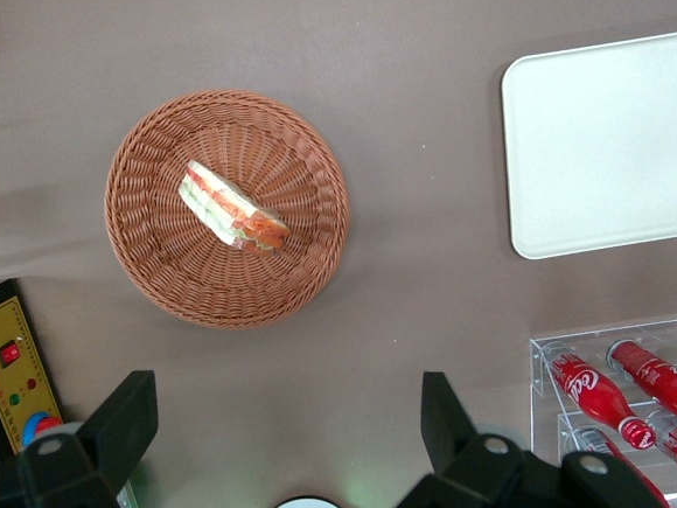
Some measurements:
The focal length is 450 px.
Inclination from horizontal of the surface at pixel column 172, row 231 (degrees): 2
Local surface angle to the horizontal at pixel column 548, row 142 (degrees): 0
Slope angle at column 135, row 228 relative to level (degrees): 58
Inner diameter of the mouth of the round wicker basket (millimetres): 274
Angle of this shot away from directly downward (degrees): 16
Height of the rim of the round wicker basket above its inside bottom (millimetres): 45
